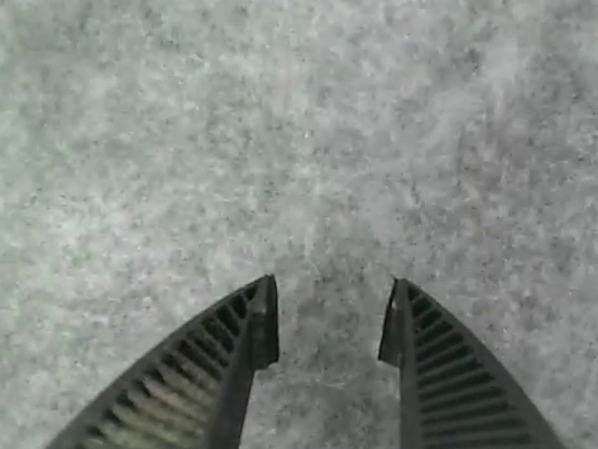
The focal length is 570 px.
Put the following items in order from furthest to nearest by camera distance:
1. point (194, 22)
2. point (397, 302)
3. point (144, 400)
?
1. point (194, 22)
2. point (397, 302)
3. point (144, 400)

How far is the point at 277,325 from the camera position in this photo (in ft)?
0.43

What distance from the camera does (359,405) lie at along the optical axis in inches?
5.32

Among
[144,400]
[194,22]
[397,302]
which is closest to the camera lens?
[144,400]

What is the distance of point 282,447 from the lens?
134mm

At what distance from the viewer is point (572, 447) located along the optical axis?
0.14 meters

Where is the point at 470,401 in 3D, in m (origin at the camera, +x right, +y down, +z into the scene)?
(0.028, 0.029, 0.093)

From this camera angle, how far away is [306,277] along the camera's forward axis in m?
0.14

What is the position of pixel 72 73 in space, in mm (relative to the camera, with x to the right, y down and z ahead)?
(-54, -36, 139)

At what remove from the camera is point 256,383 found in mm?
135

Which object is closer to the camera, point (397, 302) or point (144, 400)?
point (144, 400)

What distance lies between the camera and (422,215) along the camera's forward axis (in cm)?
13.8

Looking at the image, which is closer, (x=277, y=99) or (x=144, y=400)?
(x=144, y=400)

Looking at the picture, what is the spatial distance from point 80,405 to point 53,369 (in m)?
0.01

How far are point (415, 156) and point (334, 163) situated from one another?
0.02 metres

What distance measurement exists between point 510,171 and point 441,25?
0.04 metres

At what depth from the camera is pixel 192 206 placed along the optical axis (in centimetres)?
13.8

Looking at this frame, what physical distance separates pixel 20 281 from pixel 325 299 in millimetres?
71

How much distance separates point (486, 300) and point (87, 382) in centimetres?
9.6

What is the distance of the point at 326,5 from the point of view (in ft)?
0.47

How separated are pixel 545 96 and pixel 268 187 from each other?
0.241 feet

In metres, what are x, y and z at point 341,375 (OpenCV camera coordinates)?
(0.010, 0.036, 0.136)

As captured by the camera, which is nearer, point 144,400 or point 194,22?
point 144,400
